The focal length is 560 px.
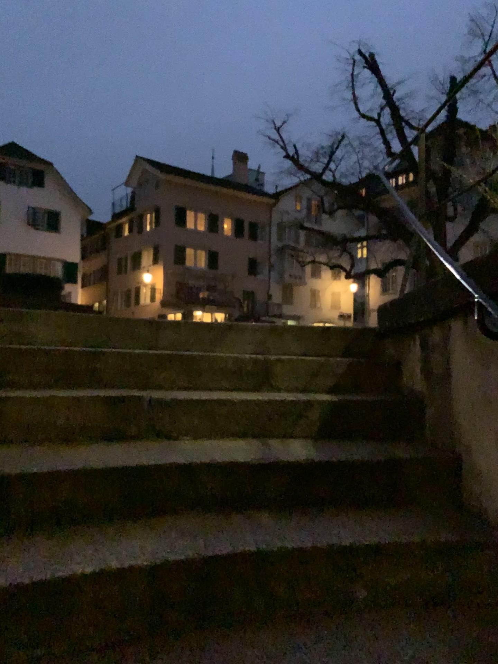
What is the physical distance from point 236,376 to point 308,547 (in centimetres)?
103

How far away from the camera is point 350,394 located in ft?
7.95

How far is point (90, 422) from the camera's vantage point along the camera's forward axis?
187cm

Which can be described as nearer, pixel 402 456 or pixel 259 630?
pixel 259 630

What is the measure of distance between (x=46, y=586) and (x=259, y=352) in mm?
1611

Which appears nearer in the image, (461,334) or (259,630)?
(259,630)

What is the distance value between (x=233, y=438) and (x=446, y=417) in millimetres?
780

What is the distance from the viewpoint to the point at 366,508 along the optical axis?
183cm

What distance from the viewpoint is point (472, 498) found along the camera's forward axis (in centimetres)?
182

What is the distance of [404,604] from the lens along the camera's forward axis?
148 centimetres

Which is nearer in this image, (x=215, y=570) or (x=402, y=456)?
(x=215, y=570)

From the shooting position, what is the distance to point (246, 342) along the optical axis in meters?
2.76

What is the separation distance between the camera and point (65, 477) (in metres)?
1.55

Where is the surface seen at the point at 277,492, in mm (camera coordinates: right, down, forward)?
(95, 542, 1795)

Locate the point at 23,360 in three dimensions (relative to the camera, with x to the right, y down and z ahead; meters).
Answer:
(-0.84, 0.13, 2.07)

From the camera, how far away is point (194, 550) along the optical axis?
1401mm

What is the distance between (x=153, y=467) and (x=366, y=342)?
5.01 ft

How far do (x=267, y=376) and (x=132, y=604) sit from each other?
130 centimetres

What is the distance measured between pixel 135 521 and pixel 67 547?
0.27 m

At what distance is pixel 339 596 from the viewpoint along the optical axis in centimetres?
147

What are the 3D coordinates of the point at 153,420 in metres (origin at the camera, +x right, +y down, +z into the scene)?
(-0.34, 0.34, 1.99)
